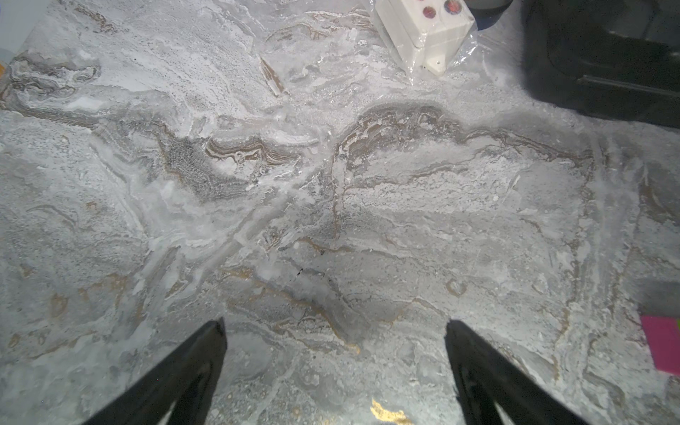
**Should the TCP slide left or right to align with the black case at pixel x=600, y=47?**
right

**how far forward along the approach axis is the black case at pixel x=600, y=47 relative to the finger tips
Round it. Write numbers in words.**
thirteen centimetres

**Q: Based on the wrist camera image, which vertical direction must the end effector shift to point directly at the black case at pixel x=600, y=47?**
up

